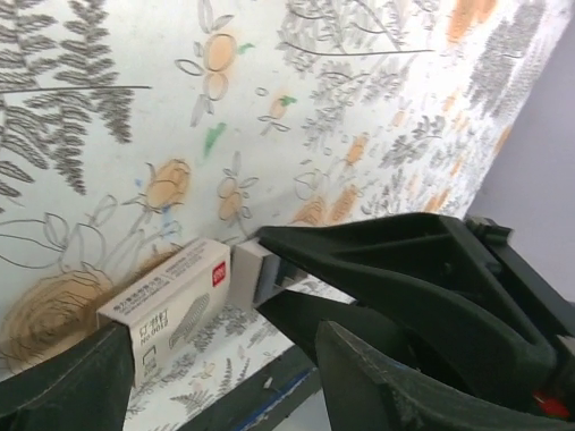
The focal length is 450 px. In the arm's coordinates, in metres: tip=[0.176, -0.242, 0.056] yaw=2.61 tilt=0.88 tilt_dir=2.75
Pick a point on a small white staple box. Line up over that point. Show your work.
Small white staple box: at (167, 306)
Going straight down, the gripper lands at: (180, 300)
Error right in the image ≈ -0.007 m
Error up in the image ≈ 0.003 m
Image right, in the arm's axes = (cos(yaw), sin(yaw)) = (cos(2.61), sin(2.61)) = (-0.862, 0.507)
Image up, in the arm's axes = (-sin(yaw), cos(yaw)) = (-0.507, -0.862)
Move = error right · image right + error up · image up = -0.007 · (-0.862, 0.507) + 0.003 · (-0.507, -0.862) = (0.005, -0.006) m
New position = tip + move = (0.176, -0.242) + (0.005, -0.006) = (0.181, -0.248) m
Length of the move = √(0.005² + (-0.006)²) = 0.008 m
Lined up before the move (within 0.02 m)? 0.008 < 0.02, so yes
